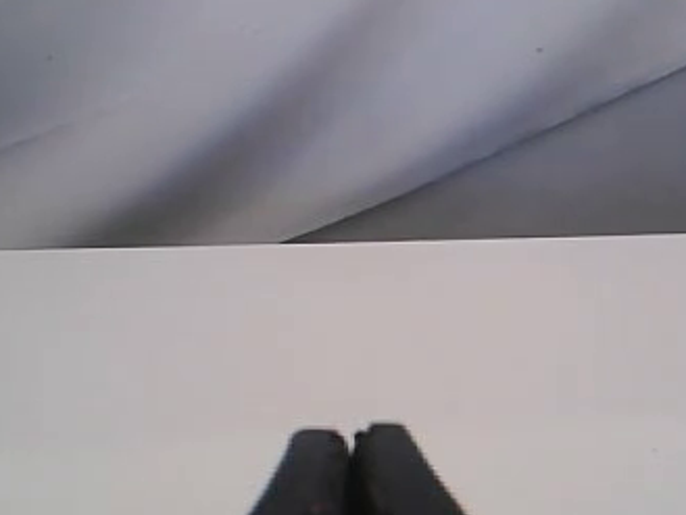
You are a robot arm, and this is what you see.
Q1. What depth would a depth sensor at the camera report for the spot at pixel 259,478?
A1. 46.8 centimetres

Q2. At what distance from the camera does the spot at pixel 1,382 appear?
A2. 55.3 centimetres

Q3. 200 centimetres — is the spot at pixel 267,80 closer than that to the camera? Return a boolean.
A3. true

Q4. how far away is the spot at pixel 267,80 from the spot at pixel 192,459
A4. 48.0 centimetres

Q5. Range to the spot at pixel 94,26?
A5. 87.0 centimetres

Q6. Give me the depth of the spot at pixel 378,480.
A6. 10.0 centimetres

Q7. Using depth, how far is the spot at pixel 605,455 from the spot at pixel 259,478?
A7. 16.1 centimetres

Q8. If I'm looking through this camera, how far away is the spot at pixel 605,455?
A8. 47.7 centimetres

